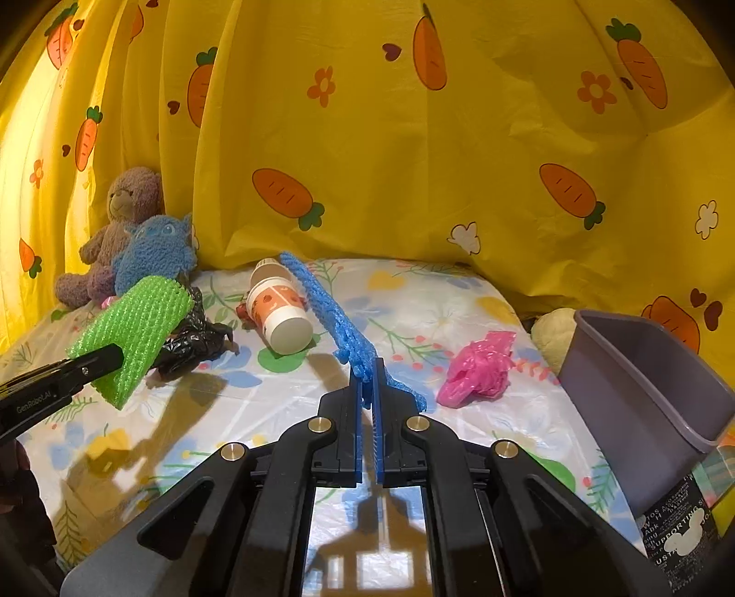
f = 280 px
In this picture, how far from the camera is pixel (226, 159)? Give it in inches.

15.9

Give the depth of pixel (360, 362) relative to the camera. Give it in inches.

4.7

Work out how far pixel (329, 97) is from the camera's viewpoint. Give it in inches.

15.7

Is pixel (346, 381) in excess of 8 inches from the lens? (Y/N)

Y

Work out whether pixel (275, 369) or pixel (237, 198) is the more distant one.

pixel (237, 198)

